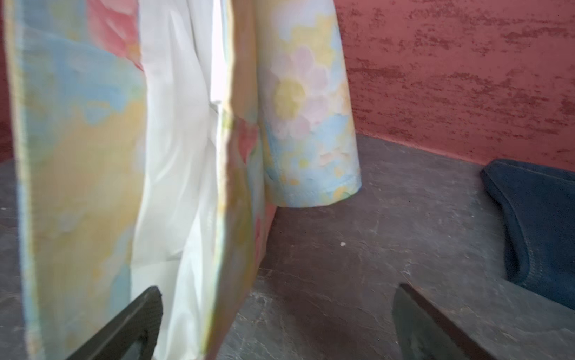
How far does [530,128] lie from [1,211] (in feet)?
2.914

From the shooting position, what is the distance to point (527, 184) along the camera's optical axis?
0.360m

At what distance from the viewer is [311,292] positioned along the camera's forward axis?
0.944 feet

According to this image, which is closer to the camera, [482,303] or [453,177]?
[482,303]

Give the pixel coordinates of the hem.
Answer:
(80, 124)

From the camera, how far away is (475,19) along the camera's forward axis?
372mm

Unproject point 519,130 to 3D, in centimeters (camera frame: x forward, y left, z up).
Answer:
(43.4, -40.2, 8.1)

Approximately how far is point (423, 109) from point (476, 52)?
0.112 m

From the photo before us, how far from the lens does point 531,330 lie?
0.270 meters

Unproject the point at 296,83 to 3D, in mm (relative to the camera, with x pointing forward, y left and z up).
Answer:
(144, -5, 56)

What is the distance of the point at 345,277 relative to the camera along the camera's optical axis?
0.302 m

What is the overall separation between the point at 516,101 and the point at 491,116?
0.123 feet

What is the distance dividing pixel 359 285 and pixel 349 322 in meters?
0.043

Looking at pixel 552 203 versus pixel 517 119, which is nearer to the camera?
pixel 552 203

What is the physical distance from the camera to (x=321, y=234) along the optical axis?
1.134 feet

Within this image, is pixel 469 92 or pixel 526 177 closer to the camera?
pixel 526 177

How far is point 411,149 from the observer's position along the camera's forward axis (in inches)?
19.43

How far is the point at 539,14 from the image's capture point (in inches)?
13.52
